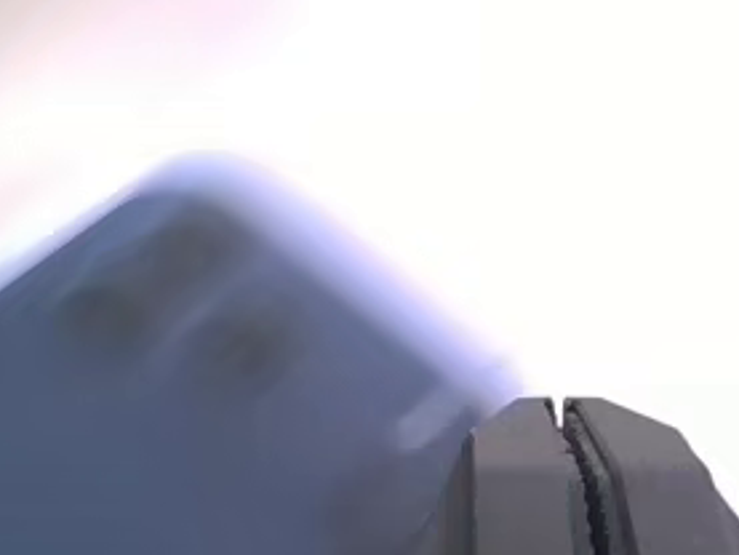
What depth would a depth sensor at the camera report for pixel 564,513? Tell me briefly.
Approximately 7 cm.
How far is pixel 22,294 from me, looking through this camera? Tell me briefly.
It's about 16 cm away.
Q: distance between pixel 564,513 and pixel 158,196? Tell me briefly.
Roughly 12 cm in a straight line.
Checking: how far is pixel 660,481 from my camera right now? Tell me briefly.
7 cm from the camera.
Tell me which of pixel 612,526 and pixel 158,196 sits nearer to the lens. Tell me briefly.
Should be pixel 612,526.
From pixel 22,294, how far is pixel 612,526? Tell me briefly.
Best guess: 11 cm.
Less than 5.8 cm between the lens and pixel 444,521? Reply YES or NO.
NO
